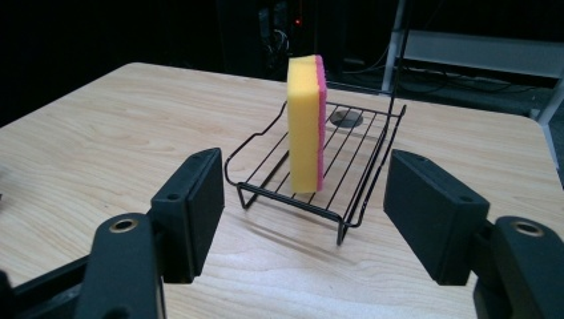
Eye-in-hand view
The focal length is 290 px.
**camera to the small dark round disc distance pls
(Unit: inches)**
17.1

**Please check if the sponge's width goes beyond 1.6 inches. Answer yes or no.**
No

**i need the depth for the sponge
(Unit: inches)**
9.1

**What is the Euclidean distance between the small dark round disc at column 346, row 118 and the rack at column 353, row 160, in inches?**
3.6

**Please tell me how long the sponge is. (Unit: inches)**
4.9

